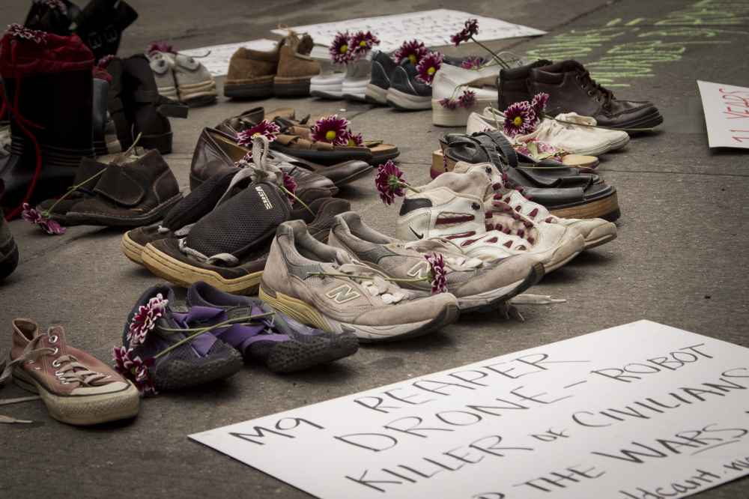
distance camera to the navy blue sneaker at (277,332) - 1.28 metres.
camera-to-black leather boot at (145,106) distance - 2.10 metres.
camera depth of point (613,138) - 1.85 metres.
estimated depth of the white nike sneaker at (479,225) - 1.47 metres.
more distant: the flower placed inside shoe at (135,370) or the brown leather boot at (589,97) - The brown leather boot.
